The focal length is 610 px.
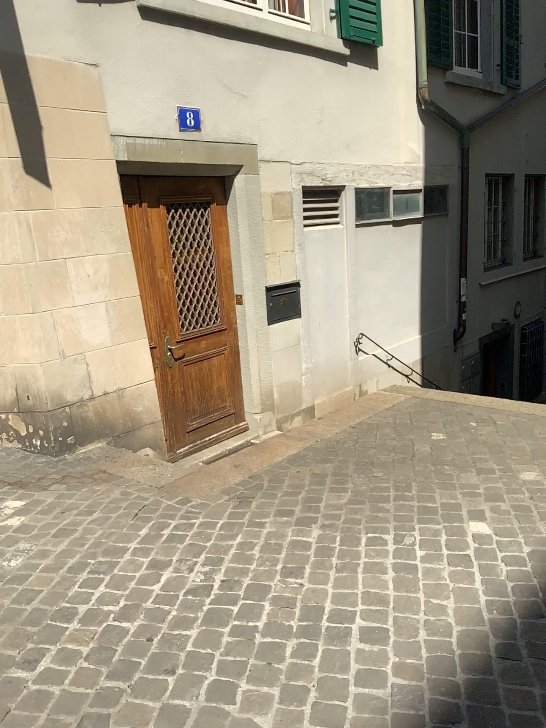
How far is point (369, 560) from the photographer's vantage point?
2.42 m

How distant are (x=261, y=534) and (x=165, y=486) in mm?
819

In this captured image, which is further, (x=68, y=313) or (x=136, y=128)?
(x=136, y=128)

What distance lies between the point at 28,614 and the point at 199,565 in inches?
25.3

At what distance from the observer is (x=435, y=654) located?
1.91 m

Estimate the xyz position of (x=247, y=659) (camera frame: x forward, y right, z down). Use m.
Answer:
(1.92, -0.08, 0.94)

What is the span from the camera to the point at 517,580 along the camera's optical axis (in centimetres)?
225

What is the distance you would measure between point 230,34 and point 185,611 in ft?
14.3

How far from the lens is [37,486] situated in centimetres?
331

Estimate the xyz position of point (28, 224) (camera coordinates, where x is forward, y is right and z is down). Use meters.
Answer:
(3.63, -1.47, -0.82)

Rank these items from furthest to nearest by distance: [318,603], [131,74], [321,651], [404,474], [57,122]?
1. [131,74]
2. [57,122]
3. [404,474]
4. [318,603]
5. [321,651]

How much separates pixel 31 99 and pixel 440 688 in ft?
11.6

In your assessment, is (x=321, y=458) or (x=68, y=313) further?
(x=68, y=313)

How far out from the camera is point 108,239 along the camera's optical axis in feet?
13.3

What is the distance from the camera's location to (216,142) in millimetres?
4734

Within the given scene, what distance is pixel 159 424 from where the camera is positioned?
14.3ft

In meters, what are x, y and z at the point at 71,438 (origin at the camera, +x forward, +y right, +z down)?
(3.89, -1.30, 0.49)

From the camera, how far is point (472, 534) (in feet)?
8.45

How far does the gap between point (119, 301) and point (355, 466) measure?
6.40 ft

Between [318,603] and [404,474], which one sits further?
[404,474]

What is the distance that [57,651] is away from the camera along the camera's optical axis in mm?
1985

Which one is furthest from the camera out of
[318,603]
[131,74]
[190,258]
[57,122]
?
[190,258]

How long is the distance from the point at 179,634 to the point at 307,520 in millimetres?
882
